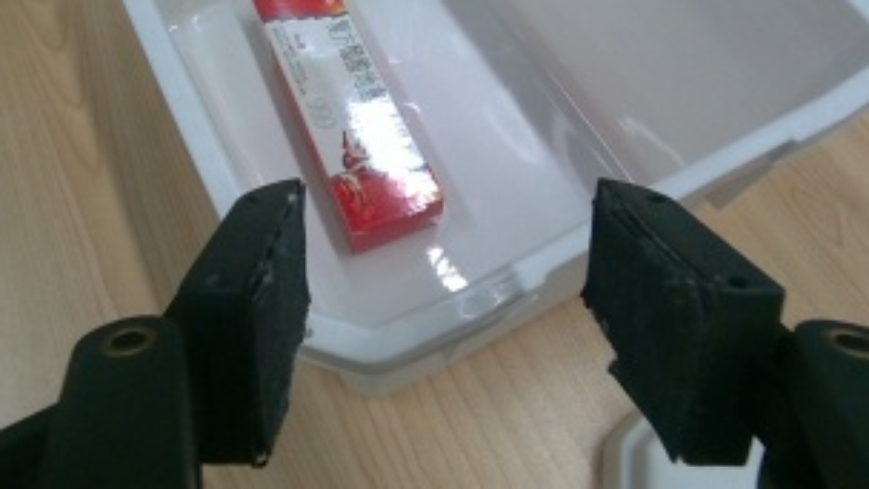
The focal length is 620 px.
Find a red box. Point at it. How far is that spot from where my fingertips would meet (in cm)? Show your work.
Where the fingertips would meet: at (445, 238), depth ≈ 11.2 cm
Red box: at (381, 184), depth ≈ 25.3 cm
Forward = object depth - fingertip depth = 25.3 - 11.2 = 14.1 cm
Right of the fingertips ≈ -1.4 cm
Down from the fingertips ≈ -1.2 cm
Distance = √(forward² + right² + down²) = √(14.1² + (-1.4)² + (-1.2)²) = 14.2 cm
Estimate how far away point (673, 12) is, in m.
0.227
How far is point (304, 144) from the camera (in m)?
0.287
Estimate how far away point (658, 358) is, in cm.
8.1
